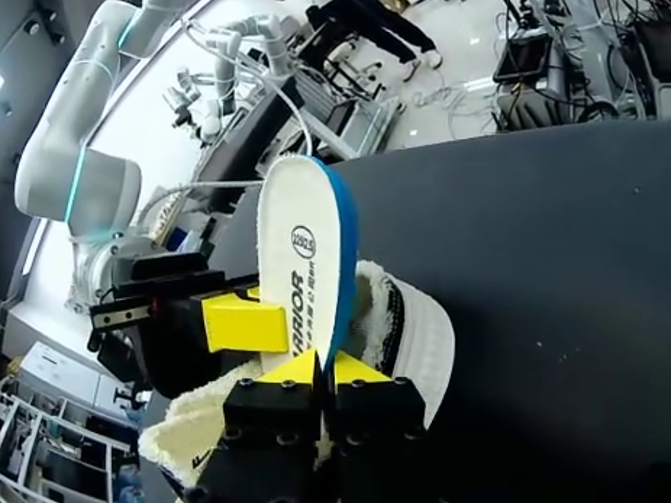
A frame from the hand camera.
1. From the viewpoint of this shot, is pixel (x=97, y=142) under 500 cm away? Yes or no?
yes
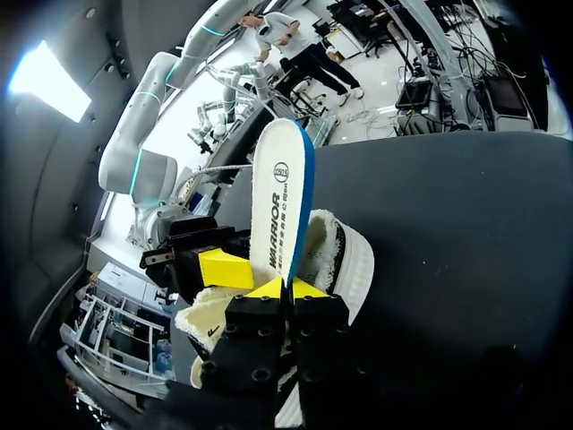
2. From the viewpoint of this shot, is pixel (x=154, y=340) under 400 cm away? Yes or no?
yes
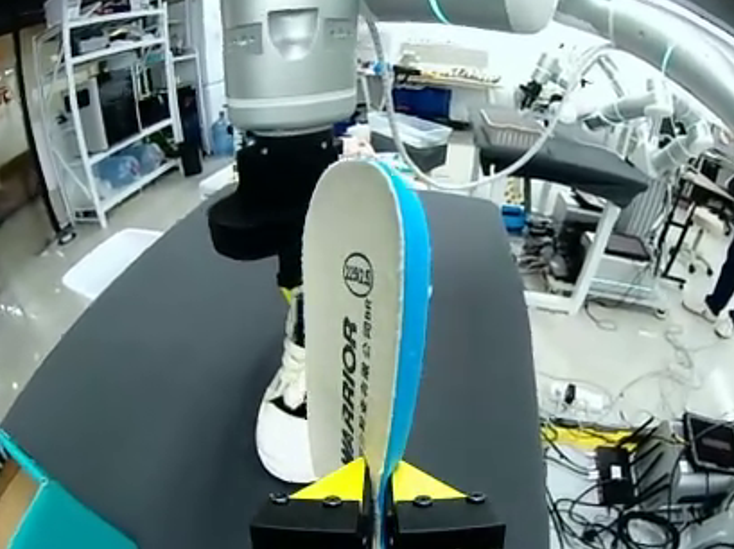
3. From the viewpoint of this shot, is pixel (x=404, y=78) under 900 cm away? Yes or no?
yes
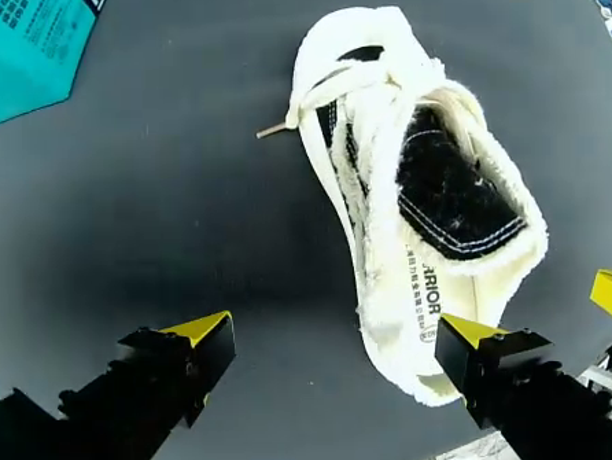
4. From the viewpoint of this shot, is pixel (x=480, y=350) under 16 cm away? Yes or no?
yes
